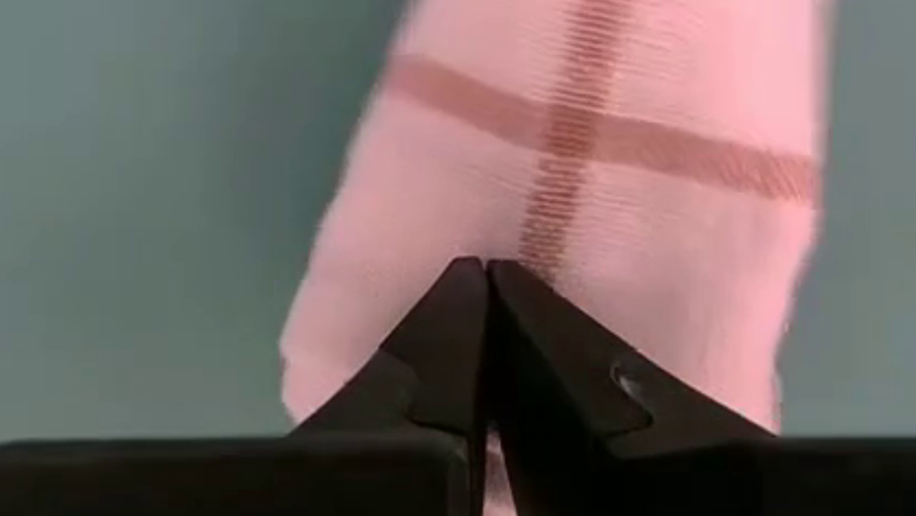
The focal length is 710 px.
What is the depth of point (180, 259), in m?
0.129
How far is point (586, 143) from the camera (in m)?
0.107
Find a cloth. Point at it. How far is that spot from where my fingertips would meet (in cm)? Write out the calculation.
Where the fingertips would meet: at (484, 297), depth: about 11.0 cm
Cloth: at (584, 145), depth: about 10.7 cm
Ahead = object depth - fingertip depth = 10.7 - 11.0 = -0.3 cm
Right of the fingertips: about 1.5 cm
Down from the fingertips: about -2.3 cm
Total distance = sqrt(ahead^2 + right^2 + down^2) = sqrt((-0.3)^2 + 1.5^2 + (-2.3)^2) = 2.8 cm
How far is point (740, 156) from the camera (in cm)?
10.9
